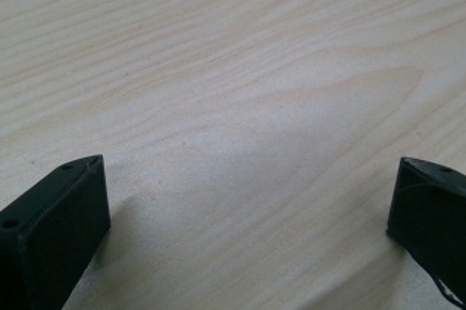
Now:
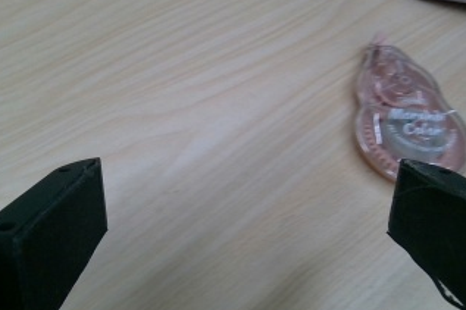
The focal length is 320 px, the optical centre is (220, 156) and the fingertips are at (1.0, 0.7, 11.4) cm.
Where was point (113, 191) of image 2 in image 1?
[341, 128]
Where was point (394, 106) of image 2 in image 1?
out of view
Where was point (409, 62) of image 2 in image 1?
out of view
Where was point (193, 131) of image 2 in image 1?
[420, 68]
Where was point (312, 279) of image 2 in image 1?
out of view
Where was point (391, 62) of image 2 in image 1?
out of view
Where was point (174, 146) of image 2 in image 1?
[402, 83]
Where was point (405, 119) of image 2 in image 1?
out of view
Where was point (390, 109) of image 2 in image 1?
out of view
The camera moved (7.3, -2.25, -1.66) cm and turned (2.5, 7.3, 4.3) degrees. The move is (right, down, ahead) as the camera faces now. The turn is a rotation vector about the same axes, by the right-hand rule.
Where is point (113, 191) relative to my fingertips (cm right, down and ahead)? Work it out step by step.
Same point in image 1: (341, 128)
Lens distortion: small
Without the rotation = (341, 128) rotated by (-2.5, -7.3, -4.3) degrees = (294, 136)
Disparity in x = 294 − 113 = 181 px
Pixels from centre = 294 − 220 = 74 px
Depth = (focal length × move right − pixels from centre × move ahead) / disparity = (320 × 7.3 − 74 × (-1.66)) / 181 = (2336 − (-122.84)) / 181 = 2458.84 / 181 = 13.6 cm
Right of the camera = (x − centre x) × depth / focal length = (113 − 220) × 13.6 / 320 = -4.5 cm
Down from the camera = (y − centre y) × depth / focal length = (191 − 156) × 13.6 / 320 = 1.5 cm
From the fingertips = (right, down, depth) − fingertips = (-4.5, 1.5, 13.6) − (1.0, 0.7, 11.4) = (-5.5, 0.8, 2.2) cm
Between the fingers? no
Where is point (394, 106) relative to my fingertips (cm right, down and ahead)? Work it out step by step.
Same point in image 1: out of view, so can't triangulate
Estimated depth ≈ 15.7 cm
Right of the camera = (x − centre x) × depth / focal length = (394 − 220) × 15.7 / 320 = 8.5 cm
Down from the camera = (y − centre y) × depth / focal length = (106 − 156) × 15.7 / 320 = -2.5 cm
From the fingertips = (right, down, depth) − fingertips = (8.5, -2.5, 15.7) − (1.0, 0.7, 11.4) = (7.5, -3.2, 4.3) cm
Between the fingers? no
